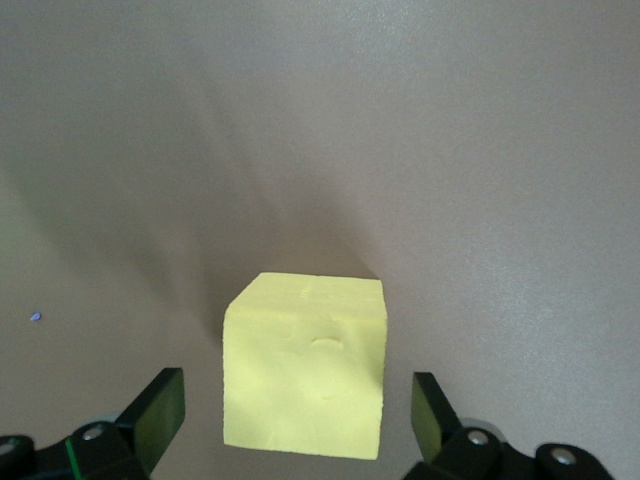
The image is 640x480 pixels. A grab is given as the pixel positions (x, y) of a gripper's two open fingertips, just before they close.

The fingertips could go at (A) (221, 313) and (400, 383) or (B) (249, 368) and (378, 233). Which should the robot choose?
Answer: A

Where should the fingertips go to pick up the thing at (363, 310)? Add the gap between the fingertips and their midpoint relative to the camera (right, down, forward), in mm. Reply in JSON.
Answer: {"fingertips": [[221, 346], [401, 358]], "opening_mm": 84, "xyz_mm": [-6, 50, 178]}

